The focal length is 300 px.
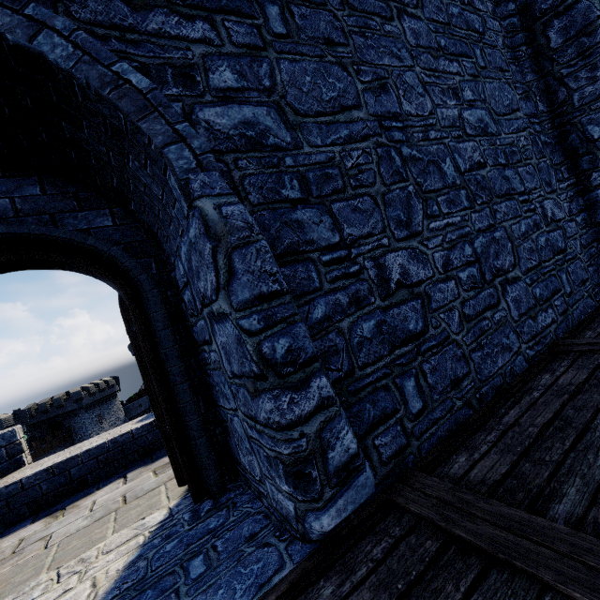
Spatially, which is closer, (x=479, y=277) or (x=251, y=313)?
(x=251, y=313)

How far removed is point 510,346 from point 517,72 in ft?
15.4

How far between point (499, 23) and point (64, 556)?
9233 millimetres

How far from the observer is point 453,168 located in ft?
11.7

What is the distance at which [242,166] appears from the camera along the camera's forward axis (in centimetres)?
225

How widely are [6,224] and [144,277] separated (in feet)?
3.84

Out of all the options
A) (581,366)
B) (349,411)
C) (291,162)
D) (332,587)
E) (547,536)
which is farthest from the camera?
(581,366)

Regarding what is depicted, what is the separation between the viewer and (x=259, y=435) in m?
2.05

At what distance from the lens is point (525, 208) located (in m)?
4.20

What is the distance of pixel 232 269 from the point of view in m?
1.82

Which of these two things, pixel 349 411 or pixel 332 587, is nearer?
pixel 332 587

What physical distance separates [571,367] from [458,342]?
136 cm

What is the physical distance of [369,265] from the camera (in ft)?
8.68

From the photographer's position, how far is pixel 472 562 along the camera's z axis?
1561 mm

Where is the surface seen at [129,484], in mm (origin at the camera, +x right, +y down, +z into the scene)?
(-2402, 2600, 4234)

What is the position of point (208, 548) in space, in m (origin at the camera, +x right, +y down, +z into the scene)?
(-0.70, 1.91, 2.30)

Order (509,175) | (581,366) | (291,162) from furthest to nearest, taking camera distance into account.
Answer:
(509,175), (581,366), (291,162)

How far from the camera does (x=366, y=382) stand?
7.83ft

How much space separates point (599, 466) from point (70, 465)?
21.1ft

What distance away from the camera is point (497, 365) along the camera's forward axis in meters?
3.22

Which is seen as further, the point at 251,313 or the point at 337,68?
the point at 337,68

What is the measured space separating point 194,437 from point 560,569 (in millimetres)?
2655

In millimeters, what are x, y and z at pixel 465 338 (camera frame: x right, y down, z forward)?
(1687, 397, 3059)
